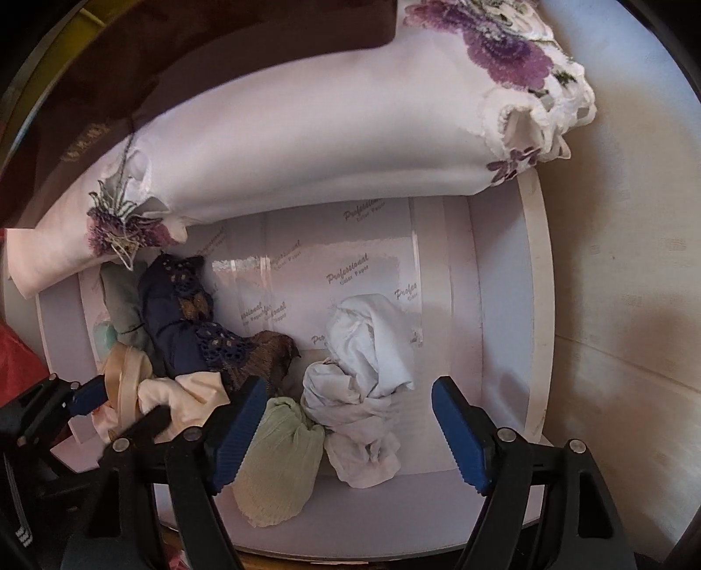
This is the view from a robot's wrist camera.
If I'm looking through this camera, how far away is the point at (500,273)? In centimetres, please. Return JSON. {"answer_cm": 18}
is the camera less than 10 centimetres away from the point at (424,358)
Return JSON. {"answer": false}
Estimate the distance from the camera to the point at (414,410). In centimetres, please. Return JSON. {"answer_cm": 25}
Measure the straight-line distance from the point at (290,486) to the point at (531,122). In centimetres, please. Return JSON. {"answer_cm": 25}
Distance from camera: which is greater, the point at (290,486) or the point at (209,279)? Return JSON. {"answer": "point at (209,279)"}
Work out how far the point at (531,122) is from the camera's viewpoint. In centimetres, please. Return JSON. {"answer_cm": 8}
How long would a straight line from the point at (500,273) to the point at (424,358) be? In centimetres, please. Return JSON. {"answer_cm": 11}
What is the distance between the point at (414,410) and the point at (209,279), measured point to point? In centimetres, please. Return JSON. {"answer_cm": 25}
